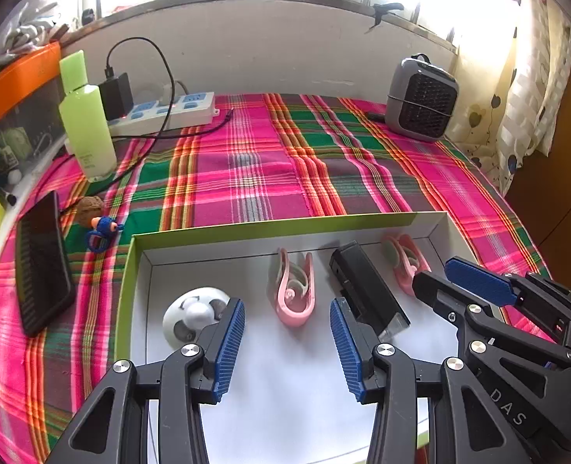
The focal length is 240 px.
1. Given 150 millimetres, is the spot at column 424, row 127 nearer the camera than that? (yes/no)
no
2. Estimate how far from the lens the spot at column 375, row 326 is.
123 millimetres
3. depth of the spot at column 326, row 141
283 millimetres
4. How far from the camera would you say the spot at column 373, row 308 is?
125 millimetres
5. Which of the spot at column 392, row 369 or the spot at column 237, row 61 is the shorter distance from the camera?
the spot at column 392, row 369
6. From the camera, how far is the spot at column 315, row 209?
203 millimetres
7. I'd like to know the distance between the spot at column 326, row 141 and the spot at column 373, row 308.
223 millimetres
